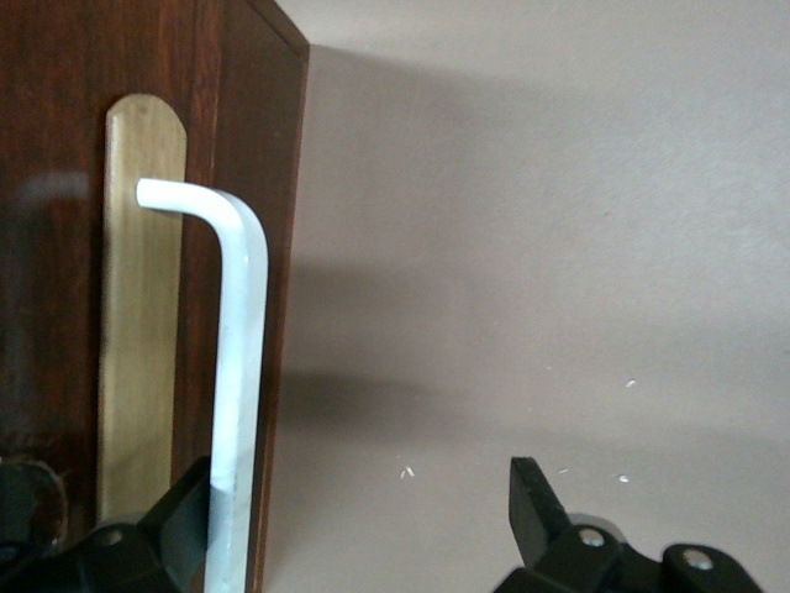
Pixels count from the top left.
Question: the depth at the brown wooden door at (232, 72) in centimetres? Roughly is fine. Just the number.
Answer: 18

